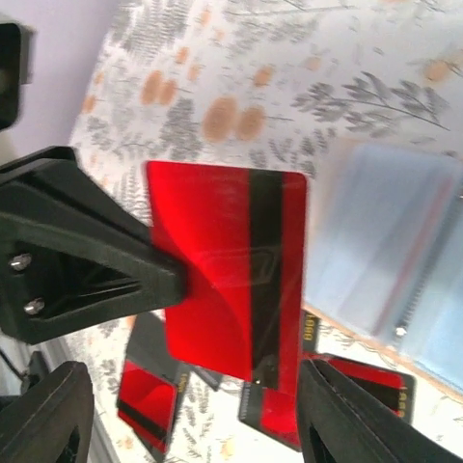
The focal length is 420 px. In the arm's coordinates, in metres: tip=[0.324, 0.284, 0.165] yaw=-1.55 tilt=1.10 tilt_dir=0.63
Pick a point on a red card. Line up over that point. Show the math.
Red card: at (233, 271)
Going straight down, the gripper lands at: (456, 389)
Gap right in the picture: about -0.015 m
Gap up in the picture: about 0.035 m
Picture right, in the arm's axes = (cos(yaw), sin(yaw)) = (cos(-1.55), sin(-1.55)) = (0.021, -1.000)
Picture up, in the arm's axes = (-sin(yaw), cos(yaw)) = (1.000, 0.021)
Move = gap right * picture right + gap up * picture up = -0.015 * (0.021, -1.000) + 0.035 * (1.000, 0.021) = (0.035, 0.016) m
Goal = tip + move = (0.324, 0.284) + (0.035, 0.016) = (0.359, 0.300) m
Distance to move = sqrt(0.035^2 + 0.016^2) = 0.038 m
Lined up before moving (within 0.02 m)? 0.038 >= 0.02, so no
